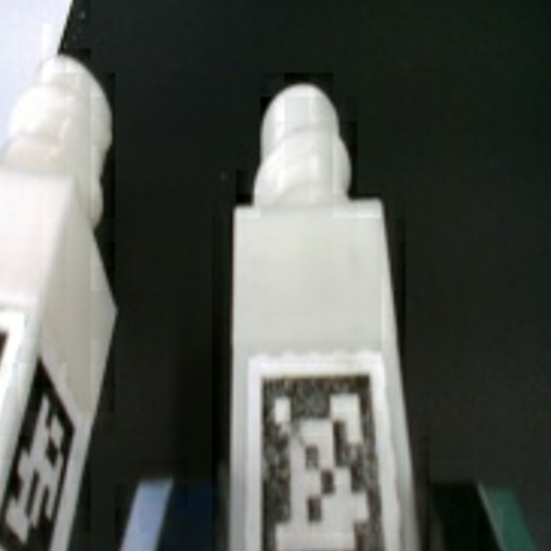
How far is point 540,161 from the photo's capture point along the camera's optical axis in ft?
0.454

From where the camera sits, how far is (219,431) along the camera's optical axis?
11.1 cm

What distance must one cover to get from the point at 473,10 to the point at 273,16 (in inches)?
2.69

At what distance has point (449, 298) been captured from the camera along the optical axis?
123 mm

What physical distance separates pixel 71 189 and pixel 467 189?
10.3 centimetres

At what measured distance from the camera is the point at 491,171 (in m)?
0.138

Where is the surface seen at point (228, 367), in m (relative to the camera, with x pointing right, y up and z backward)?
(-0.011, -0.013, -0.116)

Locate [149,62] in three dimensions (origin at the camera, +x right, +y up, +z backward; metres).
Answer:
(-0.040, 0.038, -0.154)

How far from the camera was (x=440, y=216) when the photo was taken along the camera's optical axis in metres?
0.132

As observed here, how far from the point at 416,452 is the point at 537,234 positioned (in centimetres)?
5.3

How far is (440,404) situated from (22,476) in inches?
3.44

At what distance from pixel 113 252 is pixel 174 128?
29 millimetres

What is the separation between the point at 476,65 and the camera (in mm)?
153

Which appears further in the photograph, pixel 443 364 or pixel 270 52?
pixel 270 52

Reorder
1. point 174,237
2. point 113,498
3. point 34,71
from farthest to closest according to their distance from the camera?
point 34,71
point 174,237
point 113,498

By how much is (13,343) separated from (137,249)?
46mm

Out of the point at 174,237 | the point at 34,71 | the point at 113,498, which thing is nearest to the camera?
the point at 113,498

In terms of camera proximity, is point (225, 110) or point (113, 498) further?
point (225, 110)

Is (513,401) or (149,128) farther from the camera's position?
(149,128)

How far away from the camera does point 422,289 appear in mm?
124

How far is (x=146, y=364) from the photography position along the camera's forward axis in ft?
0.383

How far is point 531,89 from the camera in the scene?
149 millimetres

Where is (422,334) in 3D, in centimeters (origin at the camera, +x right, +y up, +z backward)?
(3.7, -0.8, -11.9)
